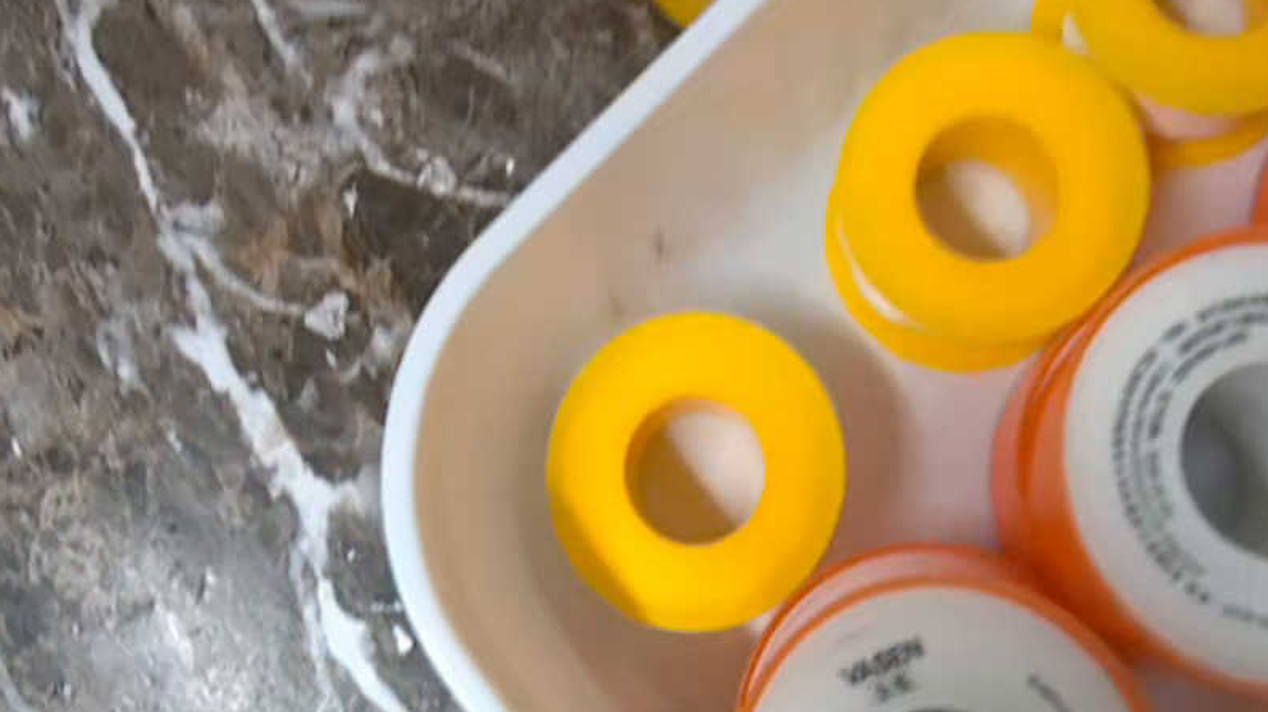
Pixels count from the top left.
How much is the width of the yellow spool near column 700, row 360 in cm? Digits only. 5.7
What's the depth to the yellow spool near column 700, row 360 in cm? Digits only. 20.8
